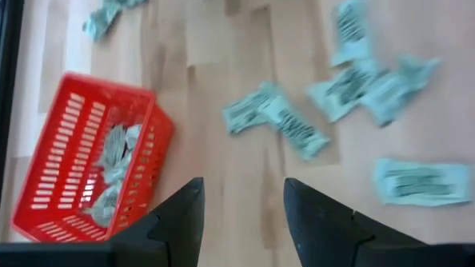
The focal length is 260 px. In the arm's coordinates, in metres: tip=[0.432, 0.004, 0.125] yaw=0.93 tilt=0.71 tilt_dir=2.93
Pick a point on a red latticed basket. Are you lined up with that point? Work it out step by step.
Red latticed basket: at (83, 169)
Going straight down, the gripper lands at: (281, 203)
Offset right in the picture ≈ -0.204 m
Offset up in the picture ≈ 0.040 m
Picture right, in the arm's axes = (cos(yaw), sin(yaw)) = (cos(0.93), sin(0.93)) = (0.598, 0.802)
Picture up, in the arm's axes = (-sin(yaw), cos(yaw)) = (-0.802, 0.598)
Move = offset right × picture right + offset up × picture up = -0.204 × (0.598, 0.802) + 0.040 × (-0.802, 0.598) = (-0.154, -0.140) m
New position = tip + move = (0.432, 0.004) + (-0.154, -0.140) = (0.278, -0.136) m
Length of the move = √((-0.154)² + (-0.140)²) = 0.208 m
Lined up (within 0.02 m)? 0.208 ≥ 0.02, so no
